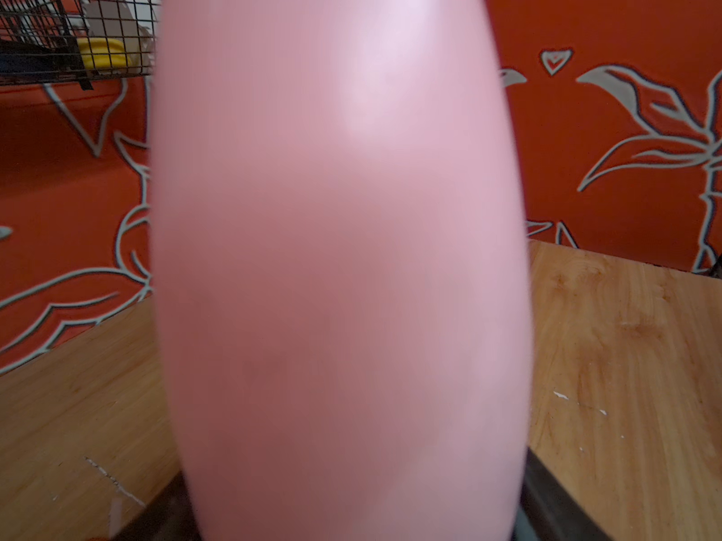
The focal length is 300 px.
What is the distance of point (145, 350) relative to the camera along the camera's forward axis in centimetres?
36.9

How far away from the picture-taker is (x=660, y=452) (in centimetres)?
23.5

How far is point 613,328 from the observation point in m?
0.34

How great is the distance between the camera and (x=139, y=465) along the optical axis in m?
0.26

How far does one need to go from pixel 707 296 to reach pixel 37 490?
71.6 centimetres

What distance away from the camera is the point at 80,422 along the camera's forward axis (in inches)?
11.78

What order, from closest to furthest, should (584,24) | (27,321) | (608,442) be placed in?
(608,442) < (27,321) < (584,24)

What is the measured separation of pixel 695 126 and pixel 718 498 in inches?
17.27

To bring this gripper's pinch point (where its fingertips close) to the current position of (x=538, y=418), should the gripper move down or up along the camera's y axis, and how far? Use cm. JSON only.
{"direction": "down", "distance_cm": 7.4}

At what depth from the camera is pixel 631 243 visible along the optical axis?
498 mm

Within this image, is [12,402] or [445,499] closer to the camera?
[445,499]

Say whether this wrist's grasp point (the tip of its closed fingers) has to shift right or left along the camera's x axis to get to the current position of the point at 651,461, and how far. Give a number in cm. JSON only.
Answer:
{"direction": "right", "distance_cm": 22.3}

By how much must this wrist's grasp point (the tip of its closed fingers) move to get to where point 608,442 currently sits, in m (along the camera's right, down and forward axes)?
(0.199, 0.085, 0.148)

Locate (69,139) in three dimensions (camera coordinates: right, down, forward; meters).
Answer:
(-0.352, -0.148, 0.376)

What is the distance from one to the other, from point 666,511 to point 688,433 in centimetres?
7.7

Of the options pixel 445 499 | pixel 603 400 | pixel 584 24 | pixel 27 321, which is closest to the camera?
pixel 445 499

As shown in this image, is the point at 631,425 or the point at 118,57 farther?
the point at 118,57

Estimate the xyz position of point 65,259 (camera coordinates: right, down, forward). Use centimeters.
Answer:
(-37.5, -1.4, 40.0)

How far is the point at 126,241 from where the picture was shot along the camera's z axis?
1.485 feet

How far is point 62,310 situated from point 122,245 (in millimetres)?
101

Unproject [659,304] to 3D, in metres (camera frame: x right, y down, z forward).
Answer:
(0.371, 0.039, 0.363)

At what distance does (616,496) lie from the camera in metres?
0.22

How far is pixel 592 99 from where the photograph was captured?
442 mm

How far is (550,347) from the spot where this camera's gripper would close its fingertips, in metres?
0.31

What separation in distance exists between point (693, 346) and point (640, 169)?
10.71 inches

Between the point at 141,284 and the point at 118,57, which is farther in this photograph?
the point at 141,284

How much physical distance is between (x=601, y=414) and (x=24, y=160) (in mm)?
641
